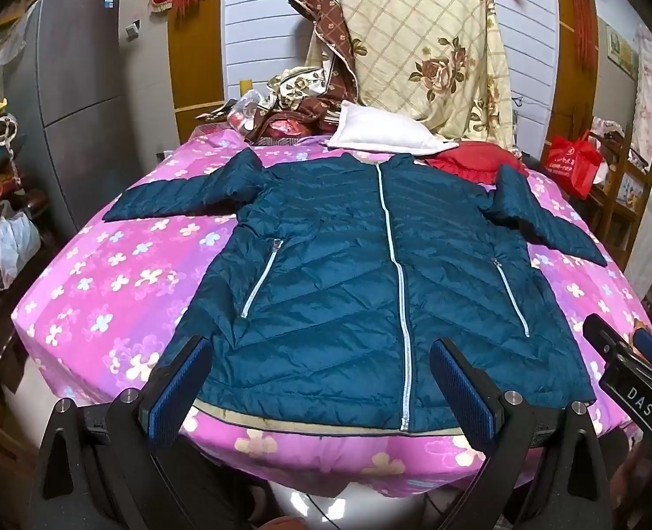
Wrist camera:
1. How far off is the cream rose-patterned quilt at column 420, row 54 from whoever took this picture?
The camera is 82.3 centimeters from the cream rose-patterned quilt at column 420, row 54.
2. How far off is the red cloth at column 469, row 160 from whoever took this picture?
The camera is 70.0 centimeters from the red cloth at column 469, row 160.
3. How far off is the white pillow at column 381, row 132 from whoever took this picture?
The camera is 80.5 centimeters from the white pillow at column 381, row 132.
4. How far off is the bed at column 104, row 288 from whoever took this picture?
The camera is 33.5 centimeters from the bed at column 104, row 288.
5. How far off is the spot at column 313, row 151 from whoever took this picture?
The camera is 78.1 centimeters from the spot at column 313, row 151.
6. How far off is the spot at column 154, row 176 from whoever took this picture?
The camera is 65.1 centimeters from the spot at column 154, row 176.
